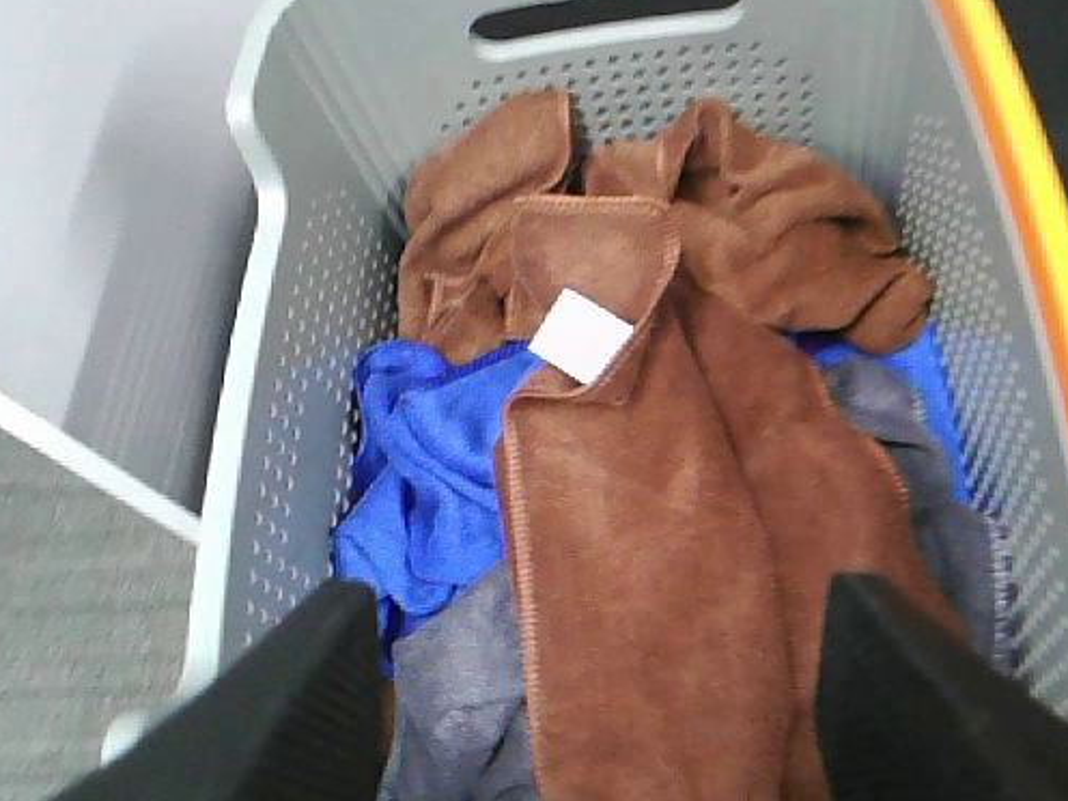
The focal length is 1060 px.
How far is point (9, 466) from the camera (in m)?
1.83
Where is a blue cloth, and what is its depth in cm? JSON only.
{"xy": [427, 479], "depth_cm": 42.1}
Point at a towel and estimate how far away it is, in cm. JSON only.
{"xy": [664, 597], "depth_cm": 36.5}
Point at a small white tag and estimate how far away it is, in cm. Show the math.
Pixel: (582, 330)
Edges: (560, 369), (601, 306)
Span in the image = sqrt((601 - 560)^2 + (369 - 306)^2) = 75 px
True span: about 2.7 cm
Distance from the camera = focal length * true span / span in the image = 1060 * 2.7 / 75 = 38.2 cm
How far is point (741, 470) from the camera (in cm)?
40.5
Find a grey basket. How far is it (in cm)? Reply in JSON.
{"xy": [300, 188], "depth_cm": 41.6}
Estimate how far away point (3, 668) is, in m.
1.66
